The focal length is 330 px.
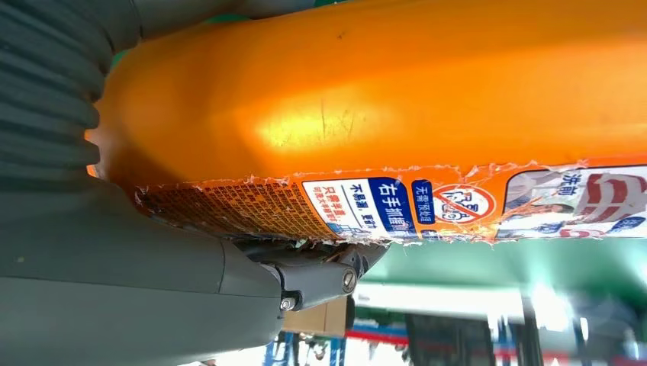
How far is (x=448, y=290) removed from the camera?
0.669 m

